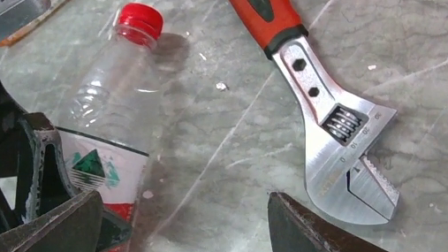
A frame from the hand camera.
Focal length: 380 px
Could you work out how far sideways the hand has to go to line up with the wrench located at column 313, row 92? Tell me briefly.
Probably 7.4 centimeters to the right.
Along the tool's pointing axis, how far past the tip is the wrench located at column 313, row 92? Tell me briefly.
About 9.6 centimeters.
